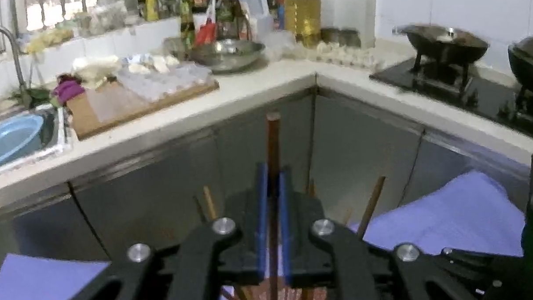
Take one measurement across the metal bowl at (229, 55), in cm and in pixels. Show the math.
Physical size ≈ 22.7 cm
Edge pixels: (190, 55), (260, 55)
Size in the image = 260 - 190 = 70 px
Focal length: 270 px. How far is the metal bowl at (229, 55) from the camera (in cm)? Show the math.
Distance = focal length × physical size / size in the image = 270 × 22.7 / 70 = 87.6 cm
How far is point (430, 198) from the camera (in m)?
0.486
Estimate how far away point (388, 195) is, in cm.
77.6
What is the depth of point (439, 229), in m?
0.406
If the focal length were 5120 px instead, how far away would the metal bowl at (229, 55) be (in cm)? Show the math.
Distance = focal length × physical size / size in the image = 5120 × 22.7 / 70 = 1660.3 cm
